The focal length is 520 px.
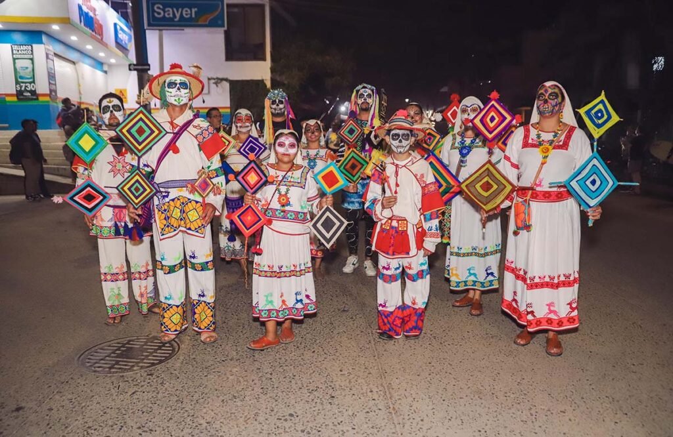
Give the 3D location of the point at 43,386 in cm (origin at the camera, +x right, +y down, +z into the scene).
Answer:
(-227, 131, 401)

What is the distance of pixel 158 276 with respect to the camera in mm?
4598

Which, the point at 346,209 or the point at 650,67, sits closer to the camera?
the point at 346,209

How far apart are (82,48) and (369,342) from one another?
20477 millimetres

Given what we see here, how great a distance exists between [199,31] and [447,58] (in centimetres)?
1473

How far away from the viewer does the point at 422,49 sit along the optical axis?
103 ft

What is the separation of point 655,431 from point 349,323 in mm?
2781

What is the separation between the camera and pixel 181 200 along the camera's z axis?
446 cm

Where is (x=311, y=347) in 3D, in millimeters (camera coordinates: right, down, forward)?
(-232, 1184, 4738)

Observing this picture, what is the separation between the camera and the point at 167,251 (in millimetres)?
4504

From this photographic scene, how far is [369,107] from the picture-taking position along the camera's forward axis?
22.3 feet

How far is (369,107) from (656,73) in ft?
60.6

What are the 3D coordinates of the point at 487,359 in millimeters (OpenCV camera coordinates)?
(1309, 1223, 4484)

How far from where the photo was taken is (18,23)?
53.8ft

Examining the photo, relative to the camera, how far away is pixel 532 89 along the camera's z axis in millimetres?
24938

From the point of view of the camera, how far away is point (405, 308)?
4840 mm

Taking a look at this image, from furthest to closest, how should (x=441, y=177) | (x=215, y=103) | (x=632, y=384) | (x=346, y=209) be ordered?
(x=215, y=103) → (x=346, y=209) → (x=441, y=177) → (x=632, y=384)

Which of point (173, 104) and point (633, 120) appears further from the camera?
point (633, 120)

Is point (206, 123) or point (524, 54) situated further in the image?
point (524, 54)

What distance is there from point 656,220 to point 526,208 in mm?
8674

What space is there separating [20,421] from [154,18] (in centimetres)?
650

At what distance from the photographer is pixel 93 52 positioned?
70.0ft

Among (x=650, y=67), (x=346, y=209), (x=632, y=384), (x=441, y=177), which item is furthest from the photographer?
(x=650, y=67)
